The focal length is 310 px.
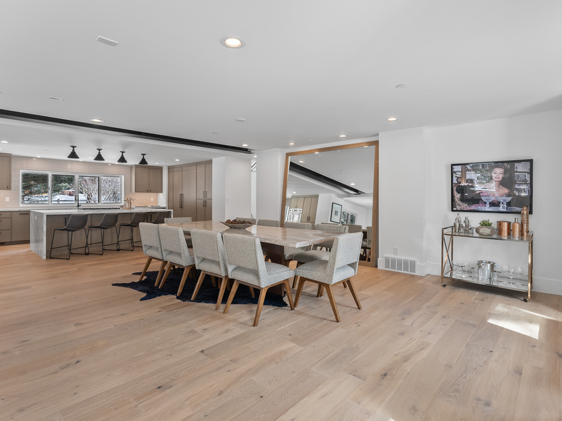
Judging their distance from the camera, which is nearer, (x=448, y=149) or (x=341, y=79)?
(x=341, y=79)

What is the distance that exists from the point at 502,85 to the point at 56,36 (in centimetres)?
393

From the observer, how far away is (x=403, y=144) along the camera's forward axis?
16.5ft

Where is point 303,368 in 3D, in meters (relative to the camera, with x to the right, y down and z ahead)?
(0.16, 1.11, 2.14)

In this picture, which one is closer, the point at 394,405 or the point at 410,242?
the point at 394,405

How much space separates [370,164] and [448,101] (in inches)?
83.7

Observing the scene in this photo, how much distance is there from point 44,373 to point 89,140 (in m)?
4.85

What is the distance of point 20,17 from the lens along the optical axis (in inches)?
77.8

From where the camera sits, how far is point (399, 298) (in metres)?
3.68

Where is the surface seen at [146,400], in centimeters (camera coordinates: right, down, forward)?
(-79, 111, 180)

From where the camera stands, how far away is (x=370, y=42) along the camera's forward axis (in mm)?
2267

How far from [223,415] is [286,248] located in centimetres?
219

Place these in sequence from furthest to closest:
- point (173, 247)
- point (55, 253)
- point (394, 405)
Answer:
1. point (55, 253)
2. point (173, 247)
3. point (394, 405)

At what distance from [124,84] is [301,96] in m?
1.86

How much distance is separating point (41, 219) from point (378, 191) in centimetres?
648

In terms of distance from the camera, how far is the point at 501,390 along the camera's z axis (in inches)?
75.6

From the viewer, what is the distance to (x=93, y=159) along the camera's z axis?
8.33 metres

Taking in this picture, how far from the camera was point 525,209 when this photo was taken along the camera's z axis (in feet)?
12.8

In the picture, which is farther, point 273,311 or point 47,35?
point 273,311

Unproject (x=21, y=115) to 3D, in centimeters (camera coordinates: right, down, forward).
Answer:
(-359, -132, 427)

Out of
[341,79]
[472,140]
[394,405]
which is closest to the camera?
[394,405]

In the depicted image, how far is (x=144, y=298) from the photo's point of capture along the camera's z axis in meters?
3.59

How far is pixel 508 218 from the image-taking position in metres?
4.28
